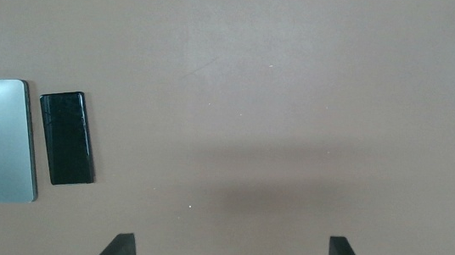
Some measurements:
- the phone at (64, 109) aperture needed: 0.073 metres
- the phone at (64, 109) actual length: 0.154 metres
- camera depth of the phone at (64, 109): 0.546 metres
